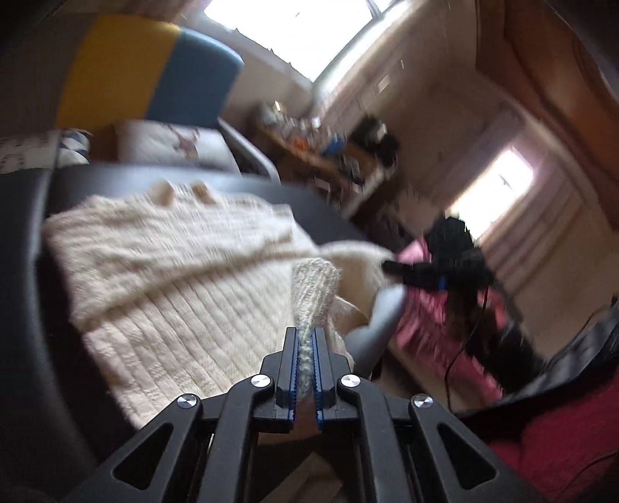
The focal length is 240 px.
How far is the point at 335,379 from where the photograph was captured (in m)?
0.082

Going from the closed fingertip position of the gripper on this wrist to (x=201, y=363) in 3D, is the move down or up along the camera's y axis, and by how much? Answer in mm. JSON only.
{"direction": "down", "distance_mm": 60}

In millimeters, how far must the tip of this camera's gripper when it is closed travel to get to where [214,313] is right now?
165

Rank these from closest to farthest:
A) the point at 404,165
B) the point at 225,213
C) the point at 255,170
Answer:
the point at 225,213 → the point at 255,170 → the point at 404,165

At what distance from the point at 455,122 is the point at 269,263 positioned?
3218mm

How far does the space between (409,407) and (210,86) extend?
118.9 cm

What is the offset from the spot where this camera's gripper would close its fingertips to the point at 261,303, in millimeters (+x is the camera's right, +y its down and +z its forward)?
(-59, 12, 186)

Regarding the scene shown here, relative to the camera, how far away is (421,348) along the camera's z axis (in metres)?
1.134

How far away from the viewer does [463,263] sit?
0.269 m

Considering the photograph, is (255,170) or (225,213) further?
(255,170)

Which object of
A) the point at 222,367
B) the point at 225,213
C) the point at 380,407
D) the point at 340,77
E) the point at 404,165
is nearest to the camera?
the point at 380,407

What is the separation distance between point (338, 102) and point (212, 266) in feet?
5.628

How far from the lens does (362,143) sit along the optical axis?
231.7 centimetres

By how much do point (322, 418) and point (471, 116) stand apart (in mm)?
3483

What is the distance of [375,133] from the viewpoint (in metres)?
2.263

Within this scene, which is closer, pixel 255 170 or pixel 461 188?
pixel 255 170

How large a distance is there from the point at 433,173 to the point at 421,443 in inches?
124.80

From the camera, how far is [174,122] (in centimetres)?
75.4

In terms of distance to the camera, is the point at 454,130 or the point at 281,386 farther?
the point at 454,130

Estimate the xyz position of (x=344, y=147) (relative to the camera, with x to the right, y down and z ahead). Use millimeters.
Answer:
(396, -1219, 2164)

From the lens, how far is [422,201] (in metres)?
2.664

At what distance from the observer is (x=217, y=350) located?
22.9 cm

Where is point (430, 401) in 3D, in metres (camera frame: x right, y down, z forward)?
(0.041, 0.044, 0.062)

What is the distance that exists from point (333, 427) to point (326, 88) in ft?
6.483

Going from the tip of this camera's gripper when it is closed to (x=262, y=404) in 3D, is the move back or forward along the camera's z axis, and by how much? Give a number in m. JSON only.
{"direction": "back", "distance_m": 0.061}

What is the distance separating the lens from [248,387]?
0.235ft

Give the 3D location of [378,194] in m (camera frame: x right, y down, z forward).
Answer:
(0.905, -0.930, 2.781)
